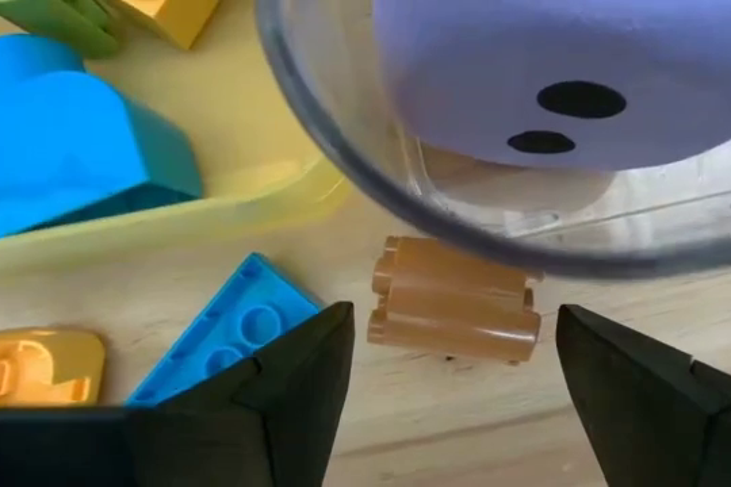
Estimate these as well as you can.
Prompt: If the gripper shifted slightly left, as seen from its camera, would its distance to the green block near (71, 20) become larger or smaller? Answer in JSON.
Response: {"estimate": "smaller"}

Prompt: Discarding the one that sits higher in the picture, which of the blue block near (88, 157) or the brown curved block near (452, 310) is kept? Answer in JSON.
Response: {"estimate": "the brown curved block"}

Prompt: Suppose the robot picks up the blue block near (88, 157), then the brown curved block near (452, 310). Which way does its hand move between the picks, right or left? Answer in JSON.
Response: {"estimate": "right"}

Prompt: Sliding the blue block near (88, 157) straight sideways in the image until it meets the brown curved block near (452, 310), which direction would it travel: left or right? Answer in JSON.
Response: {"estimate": "right"}

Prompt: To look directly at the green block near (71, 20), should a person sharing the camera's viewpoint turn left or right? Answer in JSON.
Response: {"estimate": "left"}

